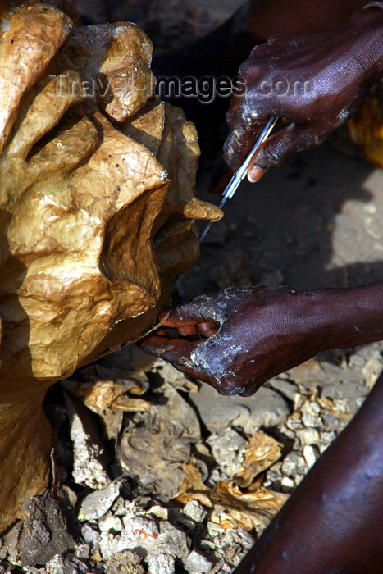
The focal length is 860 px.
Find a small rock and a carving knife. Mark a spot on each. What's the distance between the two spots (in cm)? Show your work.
Small rock: pixel (239, 409), depth ≈ 76.7 cm
Carving knife: pixel (241, 170), depth ≈ 70.1 cm
Gap across the image ≈ 20.5 cm
Depth gap = 76.7 − 70.1 = 6.6 cm
Distance = √(gap across the image² + depth gap²) = √(20.5² + 6.6²) = 21.5 cm
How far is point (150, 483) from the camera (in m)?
0.706
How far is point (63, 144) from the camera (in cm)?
55.5
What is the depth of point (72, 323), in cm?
57.3
